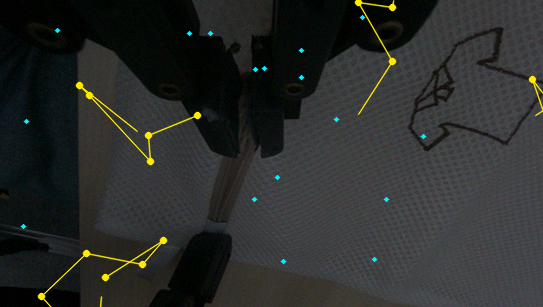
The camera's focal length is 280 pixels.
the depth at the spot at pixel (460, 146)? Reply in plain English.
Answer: The spot at pixel (460, 146) sits about 15.5 cm away.
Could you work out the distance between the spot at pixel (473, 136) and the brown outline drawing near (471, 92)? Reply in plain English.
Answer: My estimate is 2.6 cm.
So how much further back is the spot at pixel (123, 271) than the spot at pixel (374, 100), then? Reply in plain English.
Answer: 6.9 cm farther.
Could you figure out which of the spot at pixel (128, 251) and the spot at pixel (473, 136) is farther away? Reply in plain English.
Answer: That would be the spot at pixel (128, 251).
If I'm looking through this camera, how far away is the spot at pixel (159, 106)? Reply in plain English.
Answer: Roughly 14.8 cm from the viewpoint.
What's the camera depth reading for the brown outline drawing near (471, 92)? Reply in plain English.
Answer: Looks like 14.2 cm.
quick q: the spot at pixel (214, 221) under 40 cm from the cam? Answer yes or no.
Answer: Yes.
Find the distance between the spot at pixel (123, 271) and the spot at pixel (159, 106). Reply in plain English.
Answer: approx 14.5 cm
